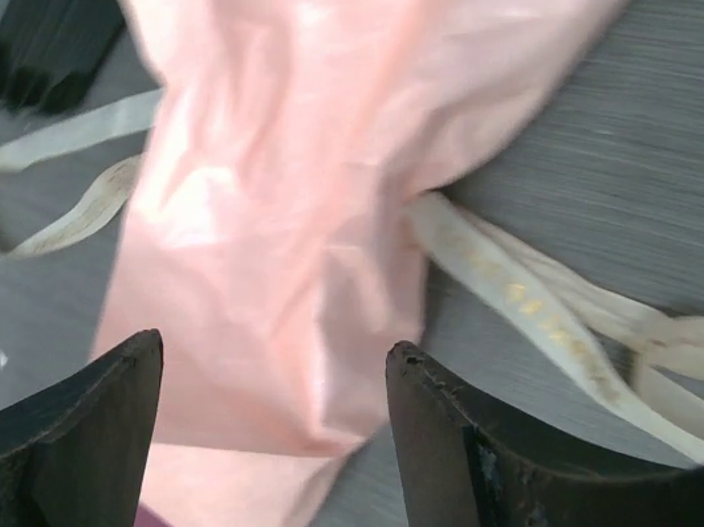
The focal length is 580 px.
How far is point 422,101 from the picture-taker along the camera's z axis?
254 mm

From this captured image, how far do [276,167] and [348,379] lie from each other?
11.4cm

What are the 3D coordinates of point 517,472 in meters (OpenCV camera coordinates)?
(0.019, 0.024, 0.068)

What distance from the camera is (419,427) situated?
0.363 feet

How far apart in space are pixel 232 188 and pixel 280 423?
0.402ft

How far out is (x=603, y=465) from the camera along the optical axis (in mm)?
68

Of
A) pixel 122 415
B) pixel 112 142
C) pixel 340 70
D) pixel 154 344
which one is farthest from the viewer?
pixel 112 142

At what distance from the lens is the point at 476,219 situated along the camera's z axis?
1.039 feet

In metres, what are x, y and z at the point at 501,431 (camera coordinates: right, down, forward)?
(0.021, 0.024, 0.085)

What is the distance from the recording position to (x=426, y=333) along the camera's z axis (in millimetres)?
326

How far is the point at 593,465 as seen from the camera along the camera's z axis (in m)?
0.068

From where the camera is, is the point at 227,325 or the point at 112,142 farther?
the point at 112,142

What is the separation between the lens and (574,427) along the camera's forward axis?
0.303m

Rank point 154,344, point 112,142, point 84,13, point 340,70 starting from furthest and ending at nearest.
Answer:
point 112,142, point 84,13, point 340,70, point 154,344

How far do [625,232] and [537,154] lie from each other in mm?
57

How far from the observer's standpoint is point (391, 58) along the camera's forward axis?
265 millimetres

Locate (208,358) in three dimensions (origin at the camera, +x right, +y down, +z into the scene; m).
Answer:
(-0.076, 0.050, 0.296)

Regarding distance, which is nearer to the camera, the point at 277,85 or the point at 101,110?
the point at 277,85

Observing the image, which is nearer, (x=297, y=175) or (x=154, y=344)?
(x=154, y=344)

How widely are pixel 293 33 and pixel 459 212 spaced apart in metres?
0.127

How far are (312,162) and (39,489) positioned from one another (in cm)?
23.9

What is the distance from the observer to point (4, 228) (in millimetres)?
434

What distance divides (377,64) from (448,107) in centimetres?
4.3
